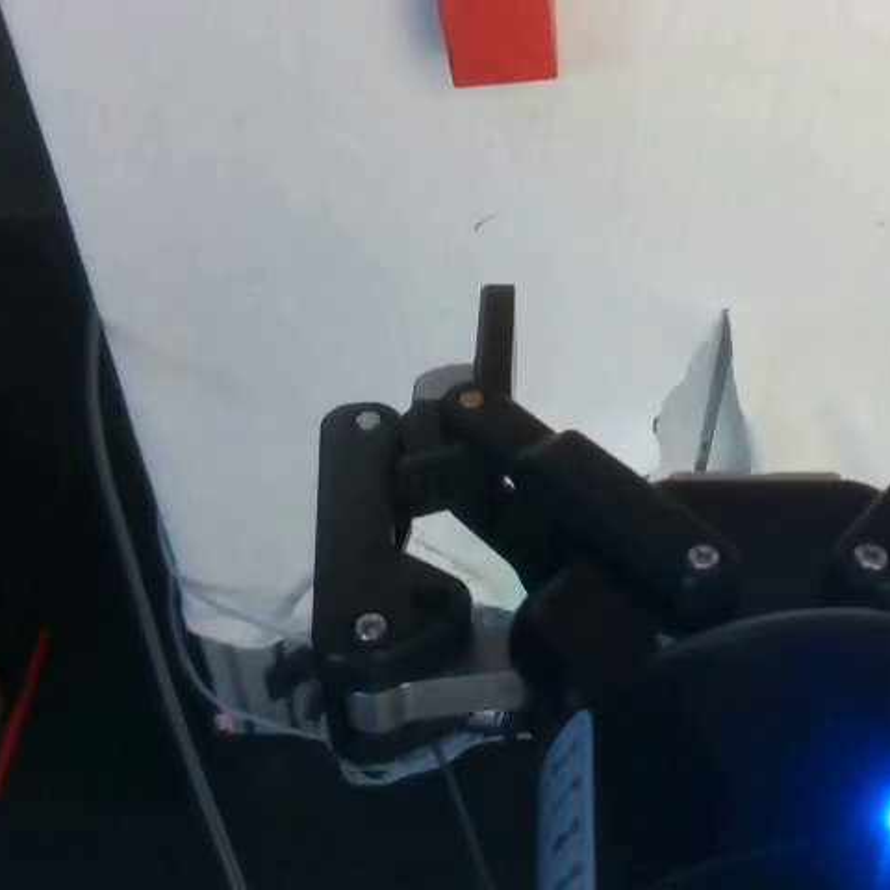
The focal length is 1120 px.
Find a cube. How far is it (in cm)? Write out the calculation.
Position in the image: (495, 39)
Edges: (443, 45), (556, 36)
Size in the image = sqrt((556 - 443)**2 + (45 - 36)**2) = 113 px
True size ~ 5.1 cm
Depth = focal length * true size / size in the image = 1120 * 5.1 / 113 = 50.5 cm
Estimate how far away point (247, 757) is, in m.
1.053
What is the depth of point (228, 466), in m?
0.780
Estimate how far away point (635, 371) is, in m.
0.720
